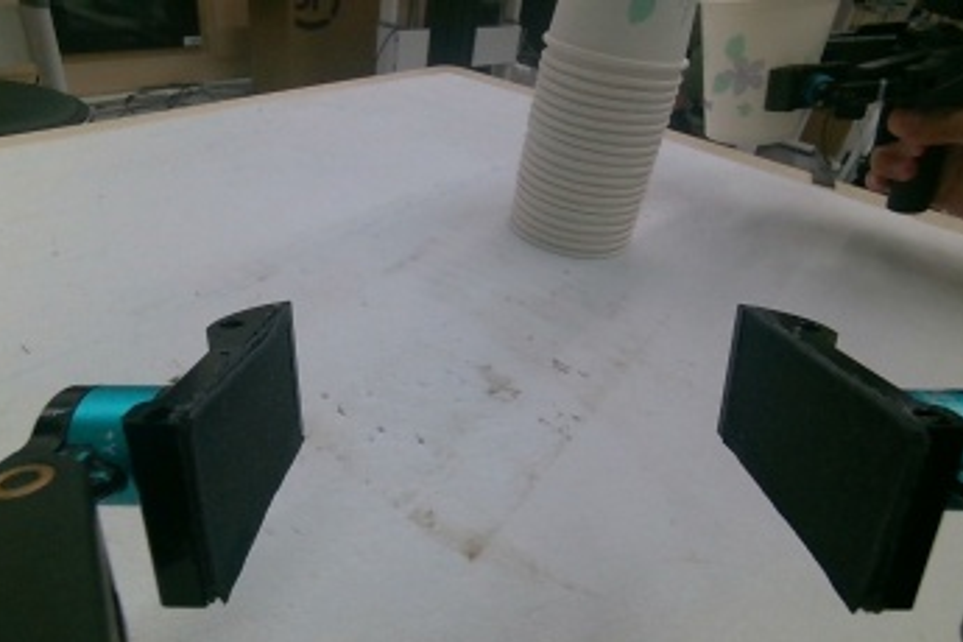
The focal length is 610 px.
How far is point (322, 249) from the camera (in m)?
0.30
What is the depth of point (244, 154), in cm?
39.1
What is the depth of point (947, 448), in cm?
6.6
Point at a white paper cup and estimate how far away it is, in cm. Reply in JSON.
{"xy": [629, 29], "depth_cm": 27.1}
